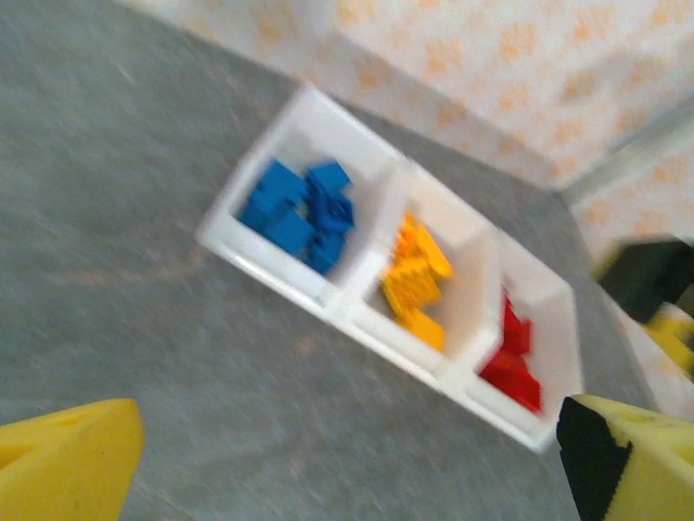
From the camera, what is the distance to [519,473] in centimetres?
41.0

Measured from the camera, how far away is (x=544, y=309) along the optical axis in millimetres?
485

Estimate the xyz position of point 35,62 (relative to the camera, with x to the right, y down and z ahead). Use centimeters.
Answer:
(-24.8, -16.1, 34.2)

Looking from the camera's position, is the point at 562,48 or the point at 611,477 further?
the point at 562,48

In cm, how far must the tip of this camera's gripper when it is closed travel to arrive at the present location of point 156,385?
22.5

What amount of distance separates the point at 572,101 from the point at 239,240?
0.588 metres

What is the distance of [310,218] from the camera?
1.265ft

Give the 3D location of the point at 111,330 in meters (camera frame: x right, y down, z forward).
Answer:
(-0.151, 0.045, 0.278)

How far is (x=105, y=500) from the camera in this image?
0.085 m

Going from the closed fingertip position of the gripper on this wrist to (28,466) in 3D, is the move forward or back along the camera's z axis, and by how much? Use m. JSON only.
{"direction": "back", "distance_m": 0.026}

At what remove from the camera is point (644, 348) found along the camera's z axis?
2.226ft

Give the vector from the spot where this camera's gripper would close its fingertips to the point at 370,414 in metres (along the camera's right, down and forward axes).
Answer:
(0.023, 0.092, 0.259)

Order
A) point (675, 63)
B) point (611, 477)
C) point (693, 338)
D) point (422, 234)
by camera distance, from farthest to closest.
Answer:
point (675, 63) → point (422, 234) → point (693, 338) → point (611, 477)

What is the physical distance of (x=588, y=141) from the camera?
72.6cm

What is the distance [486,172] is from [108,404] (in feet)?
2.245

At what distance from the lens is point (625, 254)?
31.0 cm

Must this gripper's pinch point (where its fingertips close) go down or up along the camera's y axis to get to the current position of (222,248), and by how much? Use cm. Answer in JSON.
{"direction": "up", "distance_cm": 4.5}

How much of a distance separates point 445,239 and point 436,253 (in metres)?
0.030

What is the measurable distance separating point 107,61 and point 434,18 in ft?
1.201

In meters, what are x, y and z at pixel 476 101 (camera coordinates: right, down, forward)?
(0.200, -0.237, 0.628)

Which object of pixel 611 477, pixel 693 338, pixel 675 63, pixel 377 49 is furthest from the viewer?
pixel 675 63

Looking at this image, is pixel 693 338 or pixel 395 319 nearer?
pixel 693 338

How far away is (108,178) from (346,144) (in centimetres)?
21.3

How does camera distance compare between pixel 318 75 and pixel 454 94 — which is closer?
pixel 318 75

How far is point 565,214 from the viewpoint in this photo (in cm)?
78.0

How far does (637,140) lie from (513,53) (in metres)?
0.327

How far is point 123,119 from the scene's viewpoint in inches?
14.21
